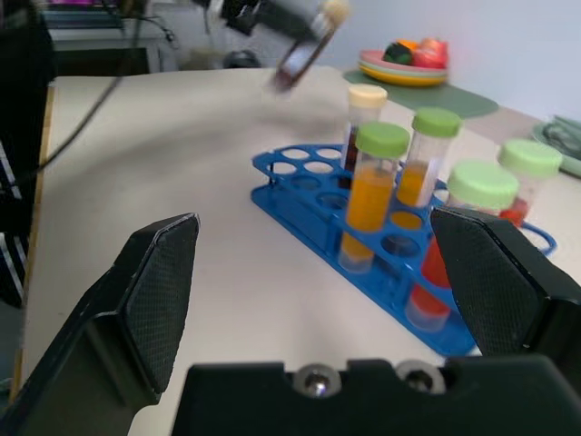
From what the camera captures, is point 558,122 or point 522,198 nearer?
point 522,198

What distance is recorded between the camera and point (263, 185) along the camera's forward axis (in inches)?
14.93

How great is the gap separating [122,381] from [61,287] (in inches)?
9.33

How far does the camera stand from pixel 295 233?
32.3 centimetres

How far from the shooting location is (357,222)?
26.0cm

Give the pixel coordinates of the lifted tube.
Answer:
(305, 46)

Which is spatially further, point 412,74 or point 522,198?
point 412,74

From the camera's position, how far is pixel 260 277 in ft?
0.93

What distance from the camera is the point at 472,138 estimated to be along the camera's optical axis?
1.827 ft

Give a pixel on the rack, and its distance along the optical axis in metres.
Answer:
(309, 204), 0.291 metres

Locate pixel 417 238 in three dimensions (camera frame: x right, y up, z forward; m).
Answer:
(0.094, -0.015, 0.258)

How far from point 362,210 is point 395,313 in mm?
77

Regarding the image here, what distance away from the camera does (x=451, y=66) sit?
79.1 cm

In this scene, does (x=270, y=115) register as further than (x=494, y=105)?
No

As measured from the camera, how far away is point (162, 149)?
17.64 inches

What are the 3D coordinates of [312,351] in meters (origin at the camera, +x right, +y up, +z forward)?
(0.017, -0.087, 0.232)

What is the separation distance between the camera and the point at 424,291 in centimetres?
22.9

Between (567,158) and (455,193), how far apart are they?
1.285ft

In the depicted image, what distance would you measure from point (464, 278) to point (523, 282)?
2.1 centimetres
